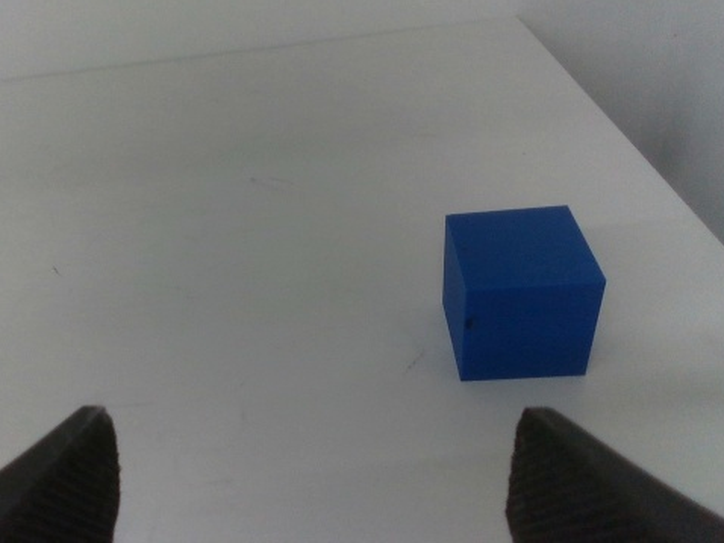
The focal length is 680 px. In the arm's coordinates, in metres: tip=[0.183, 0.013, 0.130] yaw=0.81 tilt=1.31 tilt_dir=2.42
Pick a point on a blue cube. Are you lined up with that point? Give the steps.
Blue cube: at (523, 272)
Where the gripper would land if lowered vertically: below the image
Error right in the image ≈ 0.078 m
Error up in the image ≈ 0.135 m
Image right, in the arm's axes = (cos(yaw), sin(yaw)) = (cos(0.81), sin(0.81)) = (0.689, 0.724)
Image up, in the arm's axes = (-sin(yaw), cos(yaw)) = (-0.724, 0.689)
Move = error right × image right + error up × image up = 0.078 × (0.689, 0.724) + 0.135 × (-0.724, 0.689) = (-0.044, 0.149) m
Goal = tip + move = (0.183, 0.013) + (-0.044, 0.149) = (0.139, 0.162) m
Distance to move = √((-0.044)² + 0.149²) = 0.155 m
Lined up (within 0.02 m)? 0.155 ≥ 0.02, so no
